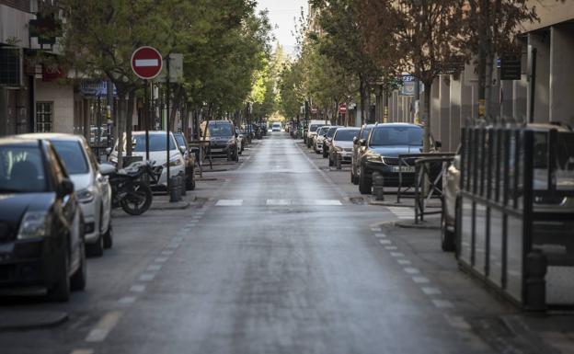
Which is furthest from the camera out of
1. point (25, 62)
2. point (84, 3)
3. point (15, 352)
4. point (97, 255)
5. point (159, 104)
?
point (159, 104)

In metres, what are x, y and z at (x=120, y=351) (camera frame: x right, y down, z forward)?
(-1.19, 1.24, 10.20)

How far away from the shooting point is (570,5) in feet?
118

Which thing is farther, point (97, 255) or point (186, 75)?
point (186, 75)

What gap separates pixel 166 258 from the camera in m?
17.8

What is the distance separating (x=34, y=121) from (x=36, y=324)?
38.1 m

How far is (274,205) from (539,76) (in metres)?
15.3

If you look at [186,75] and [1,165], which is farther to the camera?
[186,75]

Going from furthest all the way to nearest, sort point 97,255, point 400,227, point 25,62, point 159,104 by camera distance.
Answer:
point 159,104
point 25,62
point 400,227
point 97,255

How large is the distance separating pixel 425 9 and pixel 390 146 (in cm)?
443

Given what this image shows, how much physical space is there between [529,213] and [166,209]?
17272 millimetres

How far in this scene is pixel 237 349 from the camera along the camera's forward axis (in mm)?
10203

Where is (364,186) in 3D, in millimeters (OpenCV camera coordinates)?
(1874, 222, 34656)

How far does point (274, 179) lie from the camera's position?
45.0 metres

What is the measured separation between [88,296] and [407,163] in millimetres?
19700

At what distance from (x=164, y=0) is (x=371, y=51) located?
16.3 ft

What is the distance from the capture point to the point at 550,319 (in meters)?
12.0

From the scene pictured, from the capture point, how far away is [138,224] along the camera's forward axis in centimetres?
2425

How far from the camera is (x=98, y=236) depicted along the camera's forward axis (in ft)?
59.1

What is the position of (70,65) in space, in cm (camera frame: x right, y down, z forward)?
(-499, -256, 3309)

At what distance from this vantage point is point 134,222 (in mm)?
24969

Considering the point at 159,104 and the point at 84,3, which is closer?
the point at 84,3

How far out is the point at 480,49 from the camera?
28.0 m
